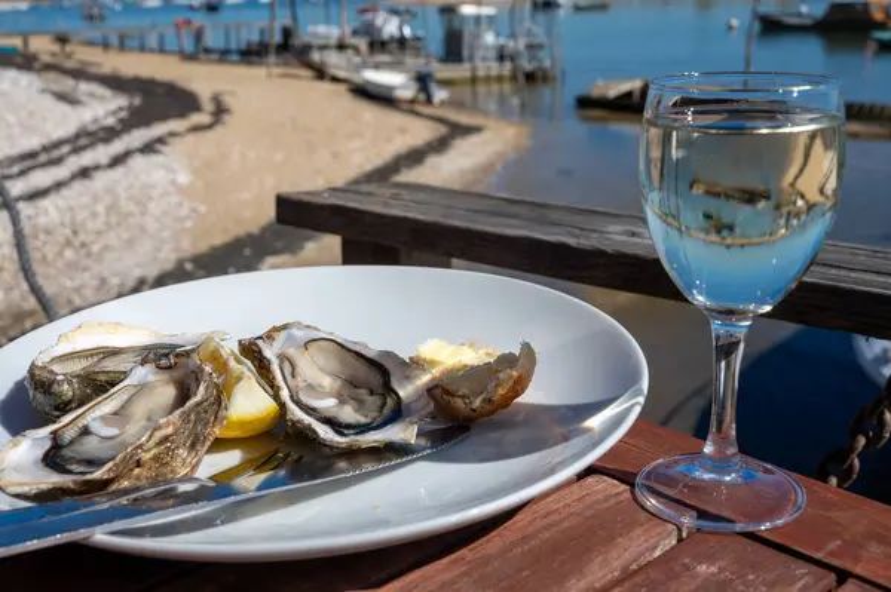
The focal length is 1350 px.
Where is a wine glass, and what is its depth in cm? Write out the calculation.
Location: (734, 255)
Edge pixels: (716, 527), (747, 73)
Span in pixels = √((747 - 716)² + (527 - 73)²) = 455 px
Actual span ≈ 16.1 cm
Distance from the camera = focal length · actual span / span in pixels = 1350 · 16.1 / 455 = 47.8 cm
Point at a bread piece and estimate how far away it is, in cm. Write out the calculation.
Location: (475, 377)
Edge pixels: (412, 361), (530, 379)
Span in pixels = √((530 - 412)² + (379 - 361)²) = 119 px
Actual span ≈ 4.5 cm
Distance from the camera = focal length · actual span / span in pixels = 1350 · 4.5 / 119 = 51.1 cm
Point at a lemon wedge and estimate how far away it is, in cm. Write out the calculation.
Location: (239, 392)
Edge pixels: (210, 337), (262, 432)
Span in pixels = √((262 - 210)² + (432 - 337)²) = 108 px
Actual span ≈ 4.0 cm
Distance from the camera = focal length · actual span / span in pixels = 1350 · 4.0 / 108 = 50.0 cm
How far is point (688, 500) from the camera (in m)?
0.496
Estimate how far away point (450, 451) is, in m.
0.489
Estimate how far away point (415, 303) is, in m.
0.616
